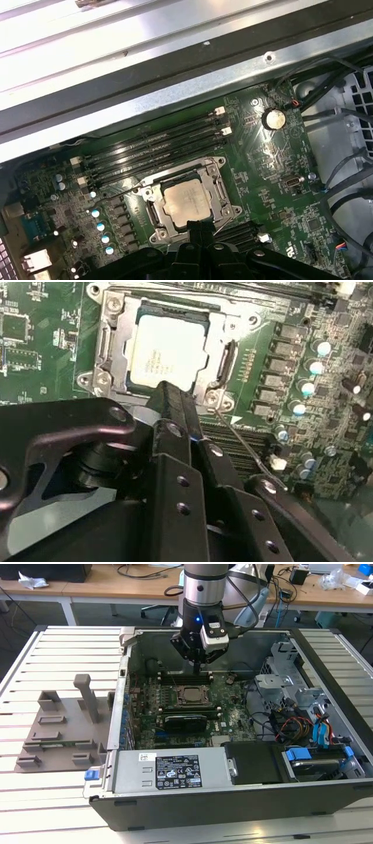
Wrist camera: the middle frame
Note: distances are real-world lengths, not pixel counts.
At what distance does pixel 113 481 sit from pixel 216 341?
13.9cm

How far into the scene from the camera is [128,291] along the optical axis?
21.5 cm

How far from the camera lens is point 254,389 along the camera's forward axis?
9.96 inches

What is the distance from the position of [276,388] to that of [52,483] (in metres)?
0.184

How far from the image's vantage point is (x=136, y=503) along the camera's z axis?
8.8cm

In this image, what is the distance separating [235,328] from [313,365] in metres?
0.054

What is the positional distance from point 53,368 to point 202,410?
10.1 centimetres

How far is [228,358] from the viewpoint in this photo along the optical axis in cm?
23.7

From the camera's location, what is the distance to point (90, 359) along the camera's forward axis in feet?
0.763

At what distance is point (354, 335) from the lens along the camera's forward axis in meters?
0.243

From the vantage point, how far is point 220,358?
233mm

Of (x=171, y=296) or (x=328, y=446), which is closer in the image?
(x=171, y=296)

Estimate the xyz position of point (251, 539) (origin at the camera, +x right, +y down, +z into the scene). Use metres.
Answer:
(0.014, 0.026, 0.086)

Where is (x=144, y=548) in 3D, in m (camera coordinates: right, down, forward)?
(-0.008, 0.024, 0.071)

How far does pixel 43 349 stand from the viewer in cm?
22.7

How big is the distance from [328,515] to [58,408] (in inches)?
9.41

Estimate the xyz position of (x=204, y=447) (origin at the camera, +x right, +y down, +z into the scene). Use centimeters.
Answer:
(0.6, 0.9, 12.8)

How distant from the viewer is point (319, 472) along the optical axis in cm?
29.0

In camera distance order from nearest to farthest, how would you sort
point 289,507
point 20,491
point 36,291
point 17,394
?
point 20,491 → point 289,507 → point 36,291 → point 17,394

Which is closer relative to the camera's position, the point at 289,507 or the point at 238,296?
the point at 289,507

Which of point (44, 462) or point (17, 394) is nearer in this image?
point (44, 462)

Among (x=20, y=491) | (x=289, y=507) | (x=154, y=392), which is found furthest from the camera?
(x=154, y=392)

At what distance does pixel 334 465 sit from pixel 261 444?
0.200 feet
